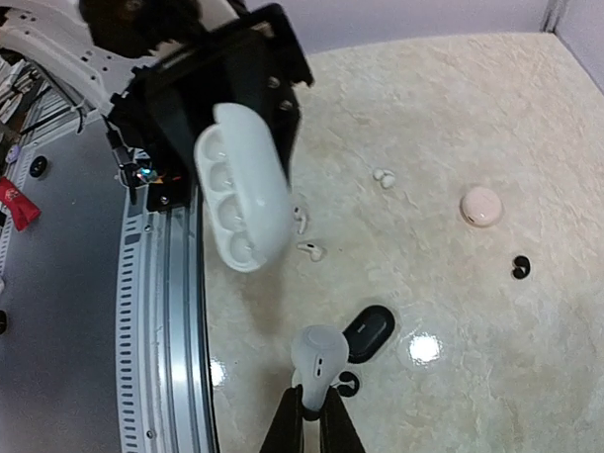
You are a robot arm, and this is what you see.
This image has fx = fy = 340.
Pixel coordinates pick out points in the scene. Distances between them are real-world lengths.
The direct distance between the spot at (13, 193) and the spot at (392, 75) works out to 778 millimetres.
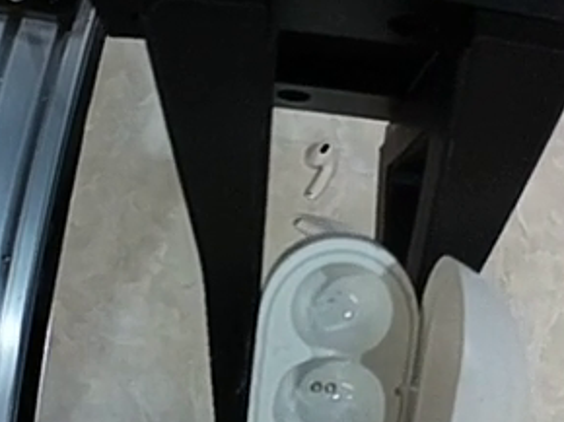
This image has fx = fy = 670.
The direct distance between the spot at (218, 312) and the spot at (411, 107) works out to 58 millimetres.
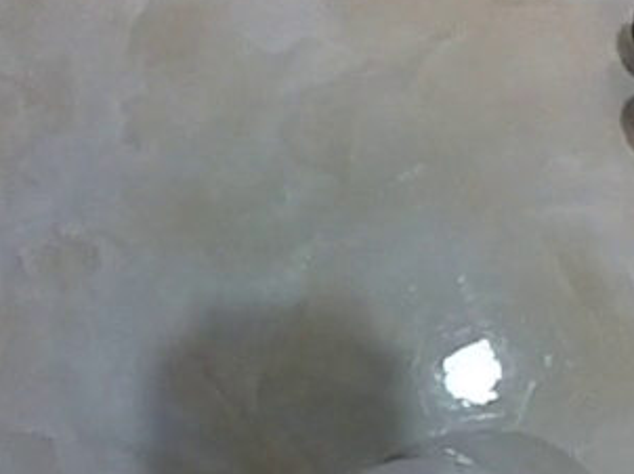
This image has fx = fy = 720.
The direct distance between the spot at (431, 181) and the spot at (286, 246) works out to 24 millimetres.
